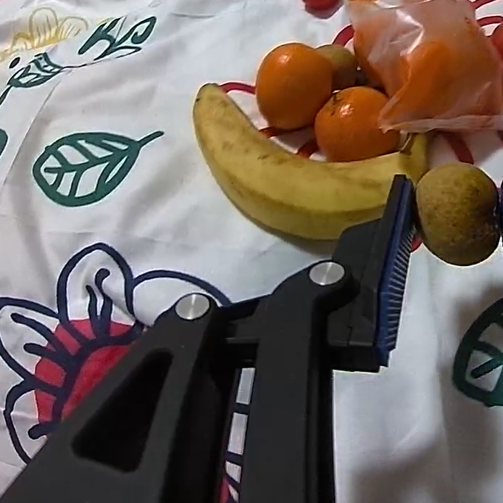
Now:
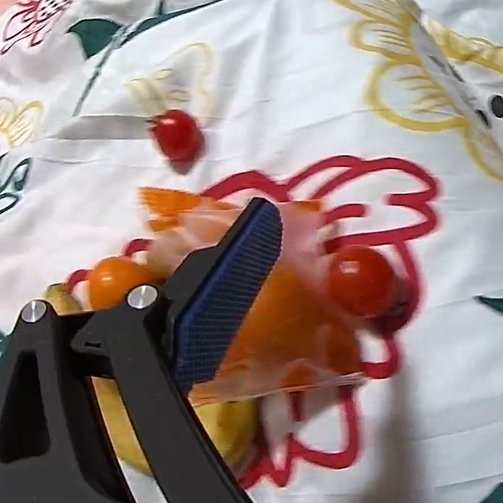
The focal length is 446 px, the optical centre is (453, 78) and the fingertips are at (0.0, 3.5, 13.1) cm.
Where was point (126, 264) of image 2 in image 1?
[302, 48]
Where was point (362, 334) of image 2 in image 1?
out of view
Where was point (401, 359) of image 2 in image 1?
out of view
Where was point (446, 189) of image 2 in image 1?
out of view
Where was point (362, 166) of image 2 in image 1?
out of view
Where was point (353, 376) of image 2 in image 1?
out of view
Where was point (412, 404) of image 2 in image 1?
out of view
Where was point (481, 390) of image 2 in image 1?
out of view
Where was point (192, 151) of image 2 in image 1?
out of view
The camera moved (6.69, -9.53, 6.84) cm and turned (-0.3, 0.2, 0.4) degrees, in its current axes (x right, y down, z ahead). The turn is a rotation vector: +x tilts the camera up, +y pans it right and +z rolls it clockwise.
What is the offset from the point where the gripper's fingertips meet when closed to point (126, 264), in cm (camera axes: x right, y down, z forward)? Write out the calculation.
In image 1: (302, 48)
Lens distortion: too large to triangulate
Depth ≈ 13.9 cm
Right of the camera ≈ -13.9 cm
Down from the camera ≈ 7.9 cm
Offset = (right, down, depth) − fingertips = (-13.9, 7.9, 13.9) − (0.0, 3.5, 13.1) = (-13.9, 4.4, 0.8) cm
Between the fingers? no
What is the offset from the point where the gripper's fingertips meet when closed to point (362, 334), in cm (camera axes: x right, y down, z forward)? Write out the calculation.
In image 1: out of view, so can't triangulate
Depth ≈ 15.2 cm
Right of the camera ≈ -3.6 cm
Down from the camera ≈ 10.0 cm
Offset = (right, down, depth) − fingertips = (-3.6, 10.0, 15.2) − (0.0, 3.5, 13.1) = (-3.6, 6.5, 2.1) cm
Between the fingers? no
